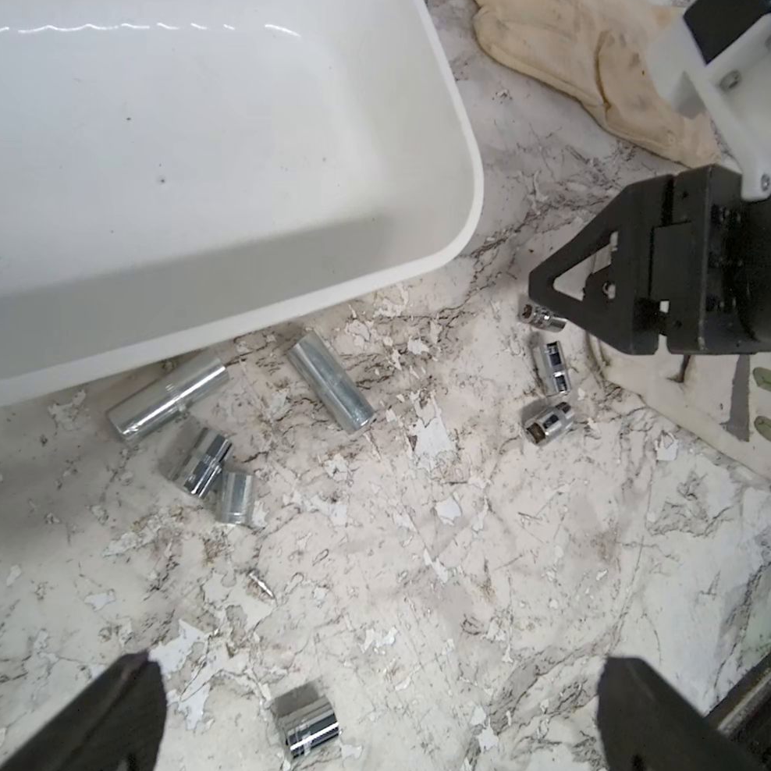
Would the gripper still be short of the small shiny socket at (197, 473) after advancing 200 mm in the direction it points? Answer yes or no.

no

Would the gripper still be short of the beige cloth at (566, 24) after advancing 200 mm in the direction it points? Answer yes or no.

yes

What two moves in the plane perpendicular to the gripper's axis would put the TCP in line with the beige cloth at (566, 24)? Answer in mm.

135 mm to the right, 133 mm up

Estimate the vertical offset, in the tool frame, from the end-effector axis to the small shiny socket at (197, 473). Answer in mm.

38 mm down

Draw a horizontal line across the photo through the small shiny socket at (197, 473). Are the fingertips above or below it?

below

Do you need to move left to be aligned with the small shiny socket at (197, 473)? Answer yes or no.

yes

